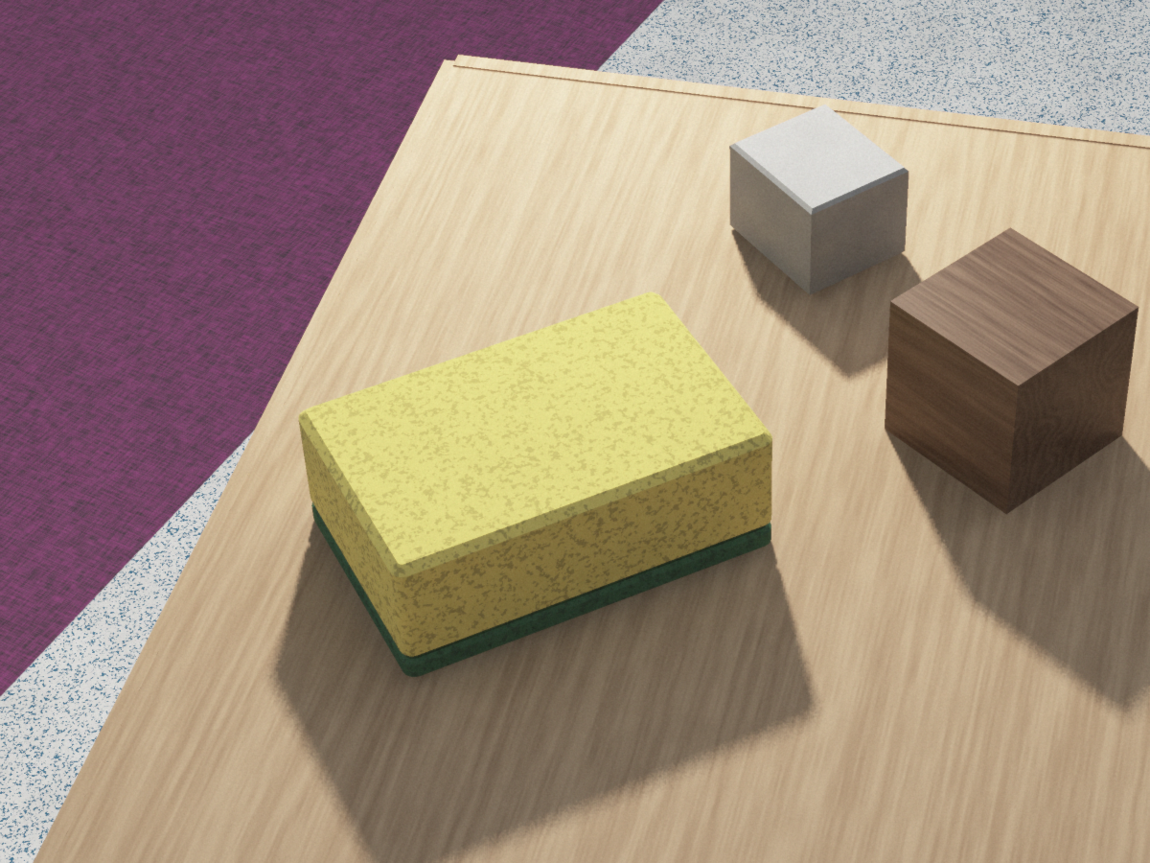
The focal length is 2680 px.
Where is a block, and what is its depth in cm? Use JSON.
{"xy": [1008, 368], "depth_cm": 62.1}
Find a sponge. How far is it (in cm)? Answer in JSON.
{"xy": [537, 480], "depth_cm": 60.9}
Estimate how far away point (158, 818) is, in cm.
58.7
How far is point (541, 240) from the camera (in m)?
0.73
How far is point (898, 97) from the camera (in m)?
1.64
